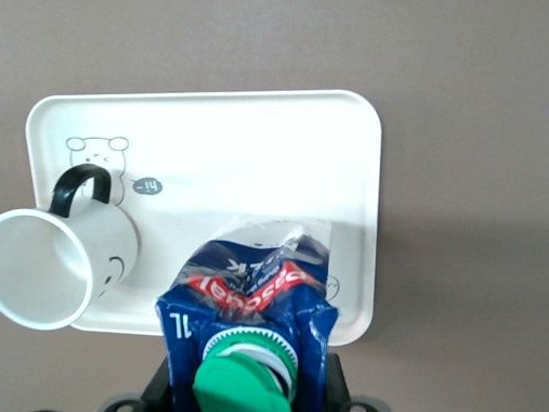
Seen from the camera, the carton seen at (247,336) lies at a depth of 5 inches.
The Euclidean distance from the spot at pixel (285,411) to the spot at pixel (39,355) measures 17 inches.
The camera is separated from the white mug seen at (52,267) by 15 inches.
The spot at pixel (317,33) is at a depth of 13 inches.
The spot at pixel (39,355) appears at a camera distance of 17 inches.
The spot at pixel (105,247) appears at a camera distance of 13 inches.
